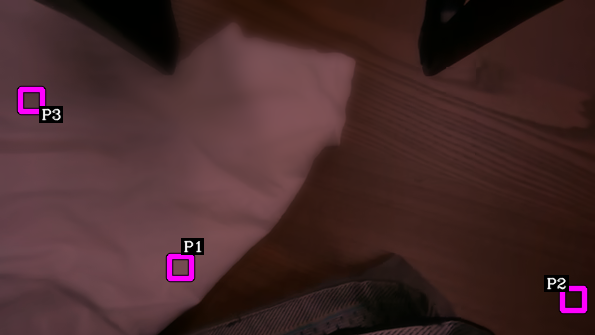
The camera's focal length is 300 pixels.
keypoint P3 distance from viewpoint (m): 0.306
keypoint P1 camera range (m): 0.267
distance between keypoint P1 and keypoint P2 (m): 0.352
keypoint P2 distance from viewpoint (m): 0.269
